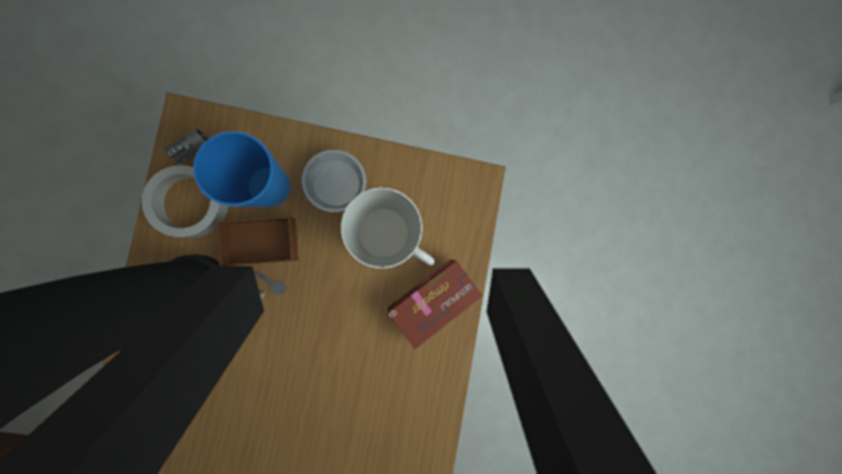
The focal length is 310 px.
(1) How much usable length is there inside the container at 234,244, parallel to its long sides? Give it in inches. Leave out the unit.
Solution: 4
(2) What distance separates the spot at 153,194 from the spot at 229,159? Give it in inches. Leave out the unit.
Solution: 5
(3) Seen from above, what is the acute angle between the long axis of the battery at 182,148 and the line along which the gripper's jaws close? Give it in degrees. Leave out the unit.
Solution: 37
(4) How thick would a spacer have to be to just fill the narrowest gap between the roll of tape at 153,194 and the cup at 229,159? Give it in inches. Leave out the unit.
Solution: 1
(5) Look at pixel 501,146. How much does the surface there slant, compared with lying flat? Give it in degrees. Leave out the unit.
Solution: 0
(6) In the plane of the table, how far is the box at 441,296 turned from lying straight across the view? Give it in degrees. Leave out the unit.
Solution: 37
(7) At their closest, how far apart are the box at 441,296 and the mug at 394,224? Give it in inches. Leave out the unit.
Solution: 1
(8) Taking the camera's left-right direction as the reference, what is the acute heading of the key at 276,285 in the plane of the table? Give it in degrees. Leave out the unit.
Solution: 37
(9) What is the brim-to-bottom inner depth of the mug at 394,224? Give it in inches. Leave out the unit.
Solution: 5
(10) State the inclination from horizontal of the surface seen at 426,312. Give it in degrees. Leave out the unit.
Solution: 0
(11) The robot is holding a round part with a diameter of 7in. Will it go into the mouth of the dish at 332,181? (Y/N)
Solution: N
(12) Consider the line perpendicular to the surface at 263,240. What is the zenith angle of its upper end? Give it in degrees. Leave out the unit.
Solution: 0
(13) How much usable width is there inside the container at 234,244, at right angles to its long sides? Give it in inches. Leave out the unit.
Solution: 2
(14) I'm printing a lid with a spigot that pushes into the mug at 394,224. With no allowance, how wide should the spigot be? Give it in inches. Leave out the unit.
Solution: 4
